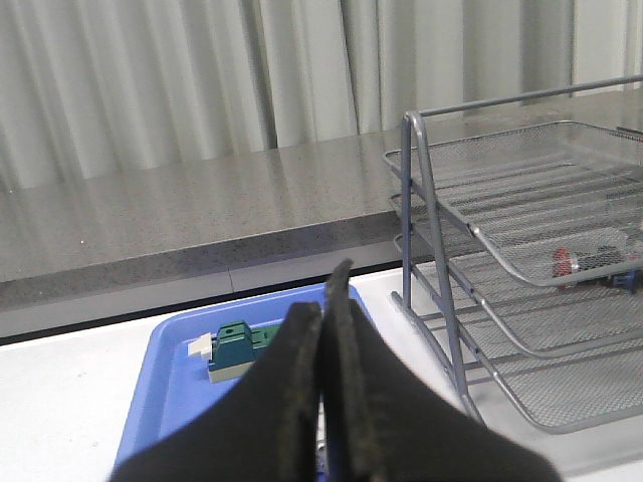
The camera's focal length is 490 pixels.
What is the depth value of the rack at pixel (522, 282)? I need it in inches. Round it. Digits only. 14
How far away does the point at (504, 58) sit from the point where this was shot? I need it in inches. Round it. Digits only. 48
Between the point at (92, 324) and the point at (274, 72), which is nearer the lens? point at (92, 324)
In three-dimensional space, how far apart are the point at (274, 72) and the rack at pixel (522, 282)? I need it in inches. Round it. Digits only. 36
Is the point at (110, 358) further away from the camera than the point at (314, 377)? yes
